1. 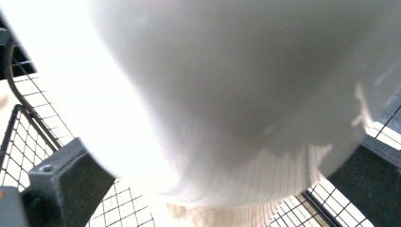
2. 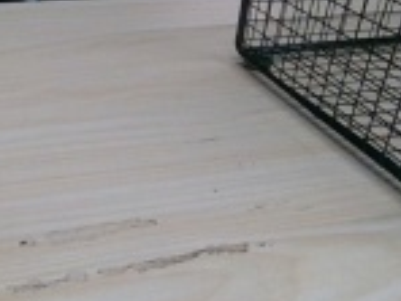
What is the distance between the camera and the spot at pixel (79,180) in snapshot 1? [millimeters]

about 64 mm

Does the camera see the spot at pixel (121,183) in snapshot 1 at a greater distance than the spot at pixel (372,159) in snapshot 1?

yes

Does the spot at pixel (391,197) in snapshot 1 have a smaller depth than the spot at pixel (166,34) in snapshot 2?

yes

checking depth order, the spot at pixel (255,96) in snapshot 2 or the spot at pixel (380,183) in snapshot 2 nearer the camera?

the spot at pixel (380,183) in snapshot 2

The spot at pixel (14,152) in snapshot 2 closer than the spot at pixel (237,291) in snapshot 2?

no

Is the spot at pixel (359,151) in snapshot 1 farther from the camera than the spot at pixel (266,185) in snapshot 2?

no

